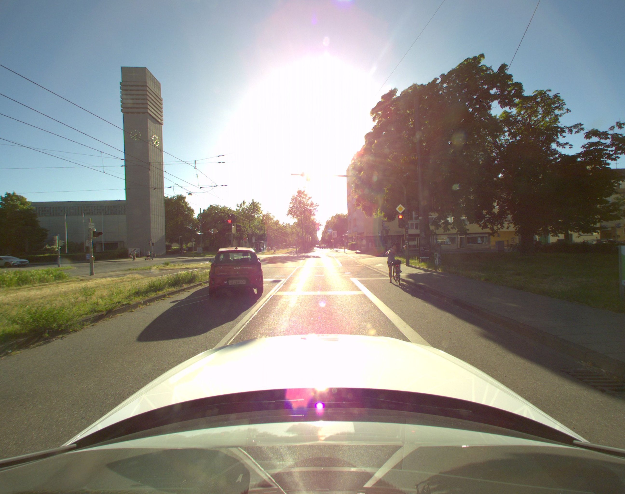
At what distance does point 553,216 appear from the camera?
18.1 meters

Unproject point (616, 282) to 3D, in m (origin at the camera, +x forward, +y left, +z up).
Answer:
(5.20, -6.68, -0.81)

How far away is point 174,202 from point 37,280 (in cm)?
6248

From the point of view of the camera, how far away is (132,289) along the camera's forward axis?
7978 mm

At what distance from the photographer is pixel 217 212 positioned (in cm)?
7248

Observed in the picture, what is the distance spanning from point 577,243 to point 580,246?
358 mm

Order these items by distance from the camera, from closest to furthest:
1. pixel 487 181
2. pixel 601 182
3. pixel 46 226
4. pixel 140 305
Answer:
1. pixel 140 305
2. pixel 487 181
3. pixel 601 182
4. pixel 46 226

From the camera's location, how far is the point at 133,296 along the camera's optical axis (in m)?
6.31

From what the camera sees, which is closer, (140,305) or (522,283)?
(140,305)

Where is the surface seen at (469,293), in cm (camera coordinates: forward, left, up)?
(647, -423, -131)

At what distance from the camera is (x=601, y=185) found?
4511 cm

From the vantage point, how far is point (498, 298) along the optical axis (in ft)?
18.8

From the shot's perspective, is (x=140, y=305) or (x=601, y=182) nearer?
(x=140, y=305)

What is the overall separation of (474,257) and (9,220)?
8788 centimetres

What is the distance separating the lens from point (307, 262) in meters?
20.7

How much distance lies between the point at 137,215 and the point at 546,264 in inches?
2469

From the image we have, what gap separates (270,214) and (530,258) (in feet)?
195

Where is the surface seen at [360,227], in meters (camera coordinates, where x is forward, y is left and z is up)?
(45.66, -8.52, 3.55)

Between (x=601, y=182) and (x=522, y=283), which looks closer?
(x=522, y=283)

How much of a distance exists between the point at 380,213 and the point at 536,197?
10378 mm

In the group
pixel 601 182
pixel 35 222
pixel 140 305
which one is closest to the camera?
pixel 140 305

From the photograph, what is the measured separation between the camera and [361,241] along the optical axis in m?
49.6

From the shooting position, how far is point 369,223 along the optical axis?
1755 inches
